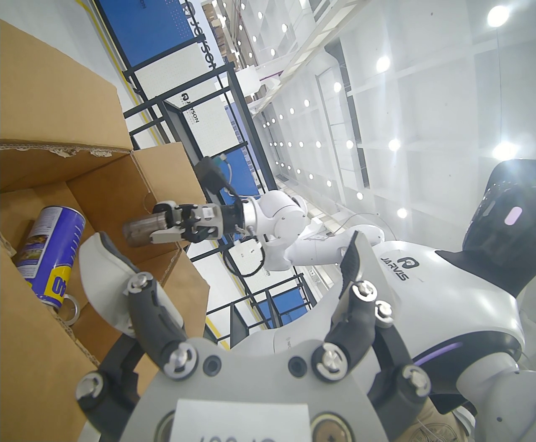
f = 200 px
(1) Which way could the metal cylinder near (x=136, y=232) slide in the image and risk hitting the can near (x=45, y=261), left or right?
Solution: Left
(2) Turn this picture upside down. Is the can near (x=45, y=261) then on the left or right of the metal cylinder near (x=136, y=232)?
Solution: Right
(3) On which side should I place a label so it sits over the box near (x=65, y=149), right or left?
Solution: Left
